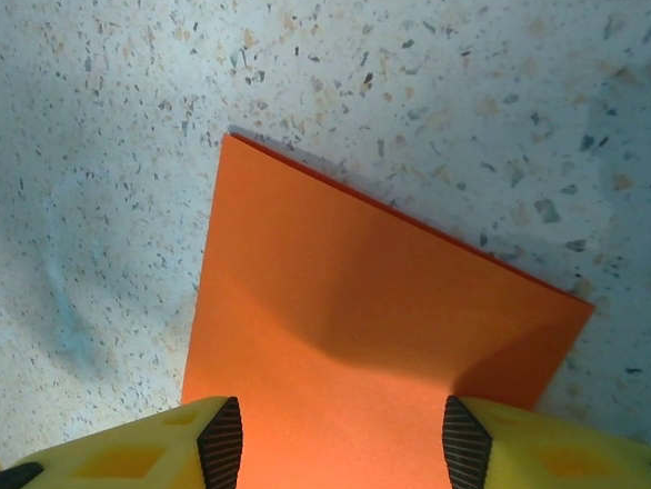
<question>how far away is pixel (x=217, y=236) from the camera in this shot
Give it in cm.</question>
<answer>12.9cm.</answer>
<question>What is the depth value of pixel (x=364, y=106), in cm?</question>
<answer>9.4cm.</answer>
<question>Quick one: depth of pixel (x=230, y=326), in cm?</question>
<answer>13.2cm.</answer>
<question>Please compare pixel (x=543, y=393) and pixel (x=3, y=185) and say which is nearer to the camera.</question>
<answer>Pixel (x=543, y=393).</answer>
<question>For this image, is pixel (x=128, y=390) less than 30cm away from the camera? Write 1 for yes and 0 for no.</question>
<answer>1</answer>
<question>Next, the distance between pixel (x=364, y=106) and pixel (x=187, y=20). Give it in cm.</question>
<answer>6.2cm.</answer>
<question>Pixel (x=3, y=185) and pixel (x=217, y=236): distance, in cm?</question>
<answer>15.7cm.</answer>
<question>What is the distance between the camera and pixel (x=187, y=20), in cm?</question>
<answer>12.1cm.</answer>
